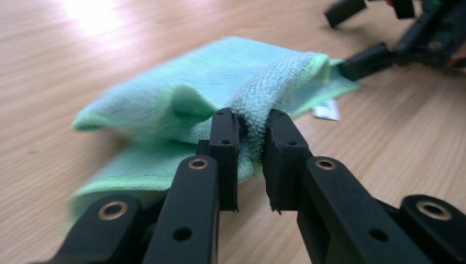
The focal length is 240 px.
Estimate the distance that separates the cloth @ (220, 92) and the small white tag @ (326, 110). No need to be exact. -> approximately 9 centimetres
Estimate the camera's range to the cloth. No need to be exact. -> approximately 19 centimetres
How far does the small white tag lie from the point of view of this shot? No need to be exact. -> approximately 20 centimetres
